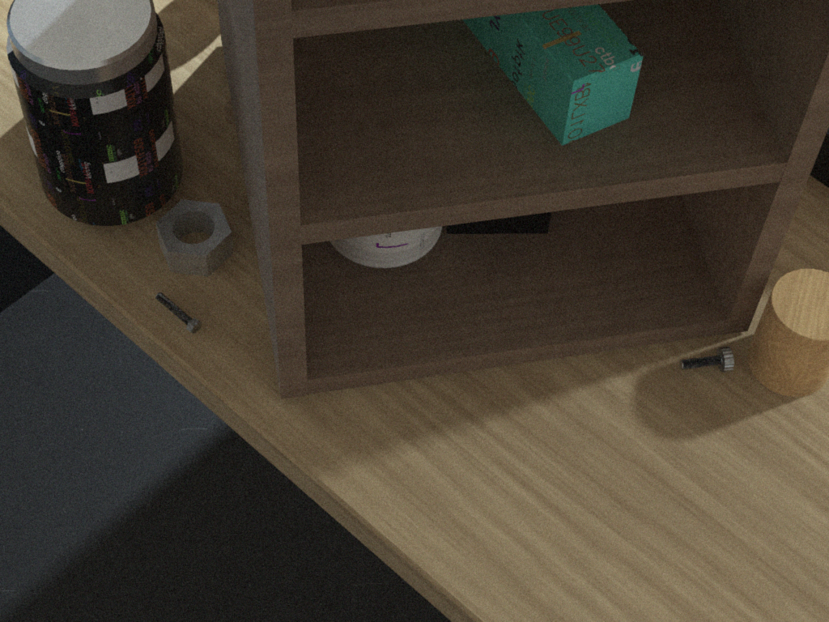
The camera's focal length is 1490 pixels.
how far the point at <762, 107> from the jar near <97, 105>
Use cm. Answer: 34.6 centimetres
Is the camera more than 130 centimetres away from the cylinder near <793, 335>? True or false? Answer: false
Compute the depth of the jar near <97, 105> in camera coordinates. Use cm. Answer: 79.2 centimetres
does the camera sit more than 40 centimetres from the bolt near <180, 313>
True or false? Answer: true
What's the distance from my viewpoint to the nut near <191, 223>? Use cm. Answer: 87.5 centimetres
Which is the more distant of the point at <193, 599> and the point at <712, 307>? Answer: the point at <193, 599>
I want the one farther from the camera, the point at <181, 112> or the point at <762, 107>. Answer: the point at <181, 112>
